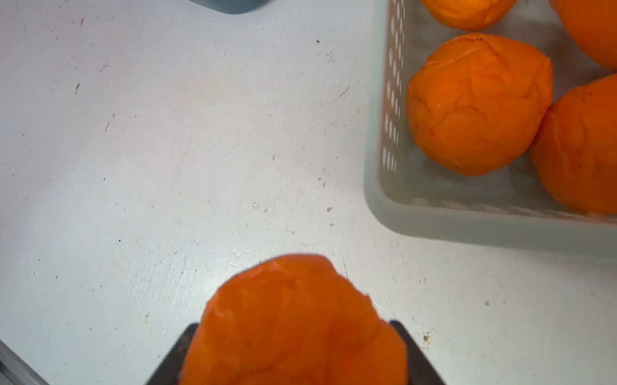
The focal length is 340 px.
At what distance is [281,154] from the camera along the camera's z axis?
0.25 m

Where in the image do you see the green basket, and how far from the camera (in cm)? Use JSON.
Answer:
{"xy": [511, 224], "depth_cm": 13.0}

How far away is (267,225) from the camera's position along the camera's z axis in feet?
0.82

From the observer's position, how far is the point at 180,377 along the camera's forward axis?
7.4 cm

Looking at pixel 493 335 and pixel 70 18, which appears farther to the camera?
pixel 70 18

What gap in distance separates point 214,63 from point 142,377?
0.779ft

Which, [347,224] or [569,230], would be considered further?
[347,224]

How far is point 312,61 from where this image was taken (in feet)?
0.79

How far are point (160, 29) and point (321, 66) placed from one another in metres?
0.16

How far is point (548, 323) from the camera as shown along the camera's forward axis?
19.9cm

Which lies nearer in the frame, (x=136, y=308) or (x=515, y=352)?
(x=515, y=352)

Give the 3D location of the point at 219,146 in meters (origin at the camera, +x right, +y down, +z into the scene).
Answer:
(-0.071, -0.035, 0.262)

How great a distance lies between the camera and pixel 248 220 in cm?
25.3

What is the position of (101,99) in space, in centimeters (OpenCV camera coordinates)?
(-19.3, -8.1, 30.0)

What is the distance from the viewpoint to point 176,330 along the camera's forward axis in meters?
0.27

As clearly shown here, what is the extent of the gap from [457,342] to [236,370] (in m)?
0.18

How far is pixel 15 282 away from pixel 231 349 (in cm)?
36.8

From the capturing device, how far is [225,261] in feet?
0.85

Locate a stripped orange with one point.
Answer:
[292, 349]
